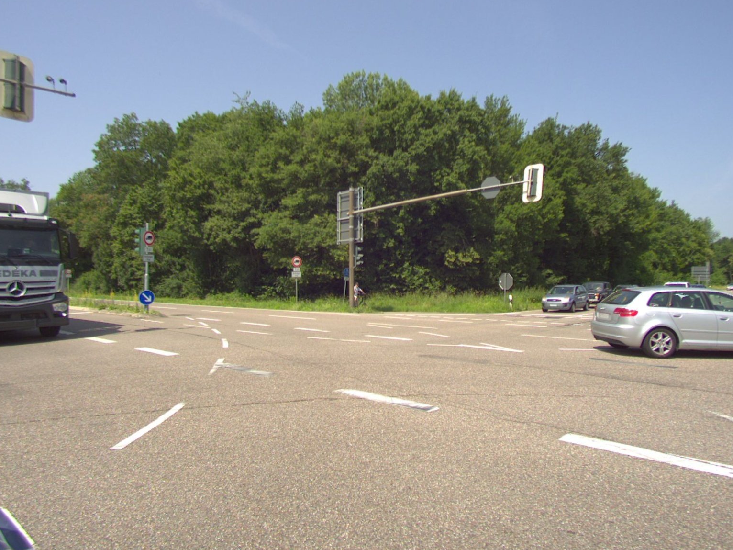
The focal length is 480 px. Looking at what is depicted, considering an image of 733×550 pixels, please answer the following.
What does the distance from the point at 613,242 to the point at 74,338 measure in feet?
181

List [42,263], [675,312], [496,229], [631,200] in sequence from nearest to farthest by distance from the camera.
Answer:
[675,312] < [42,263] < [496,229] < [631,200]

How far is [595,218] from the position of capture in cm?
4660

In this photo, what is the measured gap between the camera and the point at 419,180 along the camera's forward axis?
33.9 metres

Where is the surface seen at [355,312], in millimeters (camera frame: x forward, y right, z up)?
(25097, -560, -1938)

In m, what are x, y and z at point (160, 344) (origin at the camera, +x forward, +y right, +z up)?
(10.60, -4.59, -1.51)

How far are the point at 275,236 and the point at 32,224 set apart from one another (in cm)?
2227

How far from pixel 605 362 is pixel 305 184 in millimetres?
31731

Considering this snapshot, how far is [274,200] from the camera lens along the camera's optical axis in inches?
1545

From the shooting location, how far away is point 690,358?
9.55 metres

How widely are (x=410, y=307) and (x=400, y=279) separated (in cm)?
739

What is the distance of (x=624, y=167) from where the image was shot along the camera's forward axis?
52.3m

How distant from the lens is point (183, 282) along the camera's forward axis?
154ft

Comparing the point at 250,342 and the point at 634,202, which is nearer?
the point at 250,342

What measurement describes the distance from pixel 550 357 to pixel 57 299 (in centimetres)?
1198

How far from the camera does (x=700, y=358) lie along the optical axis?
9.61 meters

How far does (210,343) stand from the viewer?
10.7 m

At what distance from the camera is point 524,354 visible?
31.9 ft

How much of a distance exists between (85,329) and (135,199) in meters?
49.1

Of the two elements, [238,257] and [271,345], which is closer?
[271,345]

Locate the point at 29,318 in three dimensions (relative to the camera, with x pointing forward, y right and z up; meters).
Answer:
(11.69, -8.28, -1.02)

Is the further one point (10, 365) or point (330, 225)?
point (330, 225)

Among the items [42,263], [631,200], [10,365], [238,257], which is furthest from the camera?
[631,200]
